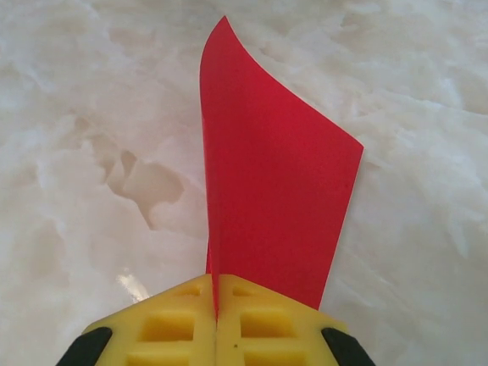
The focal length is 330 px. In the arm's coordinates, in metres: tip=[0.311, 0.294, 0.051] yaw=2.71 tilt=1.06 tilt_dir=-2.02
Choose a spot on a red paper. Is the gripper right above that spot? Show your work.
Red paper: pixel (277, 180)
Going straight down, the gripper lands at: (214, 319)
Gap right in the image ≈ 0.030 m
Gap up in the image ≈ 0.062 m
Image right, in the arm's axes = (cos(yaw), sin(yaw)) = (cos(2.71), sin(2.71)) = (-0.908, 0.418)
Image up, in the arm's axes = (-sin(yaw), cos(yaw)) = (-0.418, -0.908)
Move = gap right × image right + gap up × image up = 0.030 × (-0.908, 0.418) + 0.062 × (-0.418, -0.908) = (-0.053, -0.044) m
New position = tip + move = (0.311, 0.294) + (-0.053, -0.044) = (0.258, 0.250) m
Distance to move = √((-0.053)² + (-0.044)²) = 0.069 m
Lined up (within 0.02 m)? 0.069 ≥ 0.02, so no
